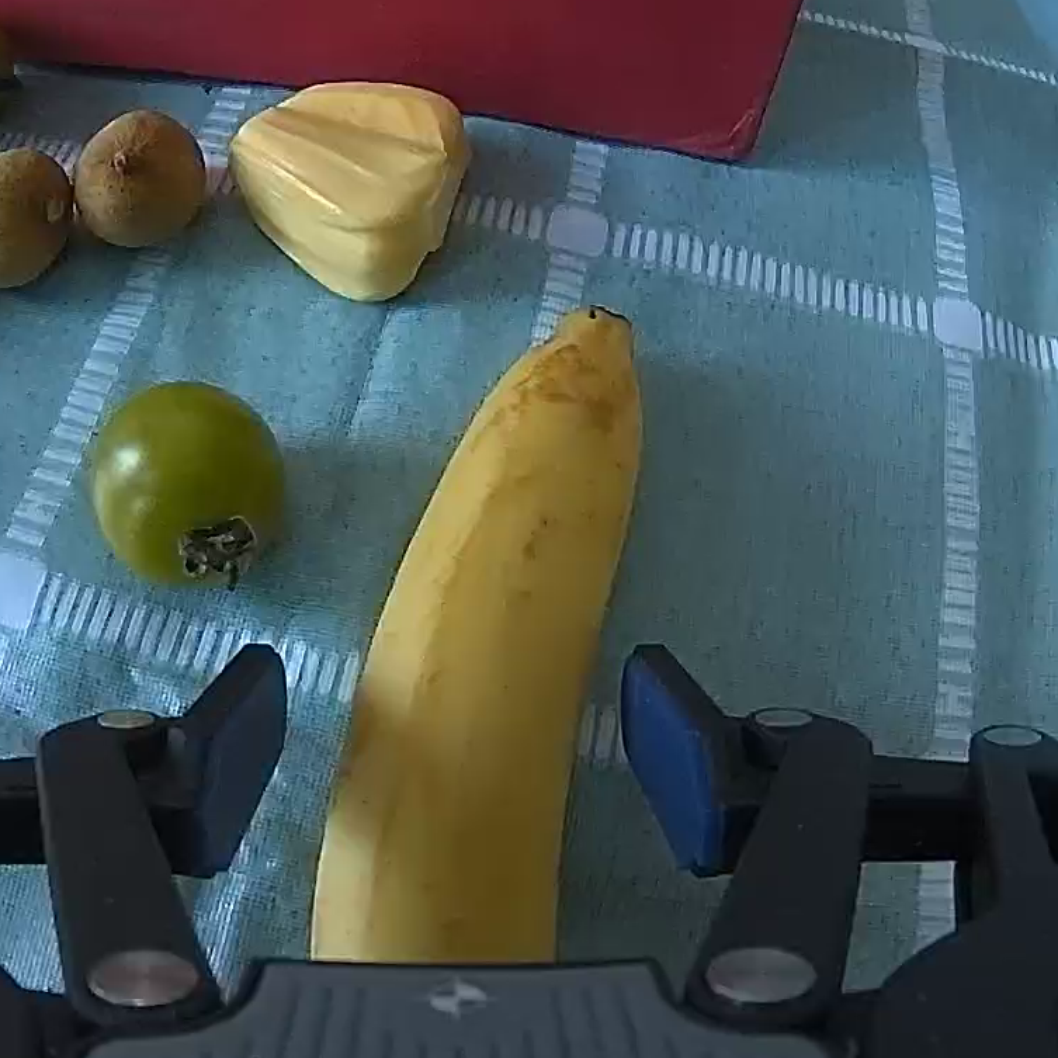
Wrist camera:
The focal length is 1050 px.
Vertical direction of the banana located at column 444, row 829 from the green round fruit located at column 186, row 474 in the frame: down
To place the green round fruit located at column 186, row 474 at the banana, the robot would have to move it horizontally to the right in the image.
